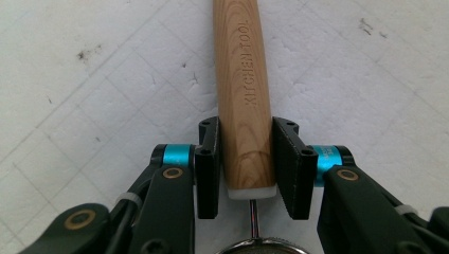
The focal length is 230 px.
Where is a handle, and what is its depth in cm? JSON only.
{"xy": [240, 68], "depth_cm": 8.3}
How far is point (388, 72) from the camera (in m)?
0.11
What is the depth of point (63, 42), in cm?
11.5
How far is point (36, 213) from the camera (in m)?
0.10
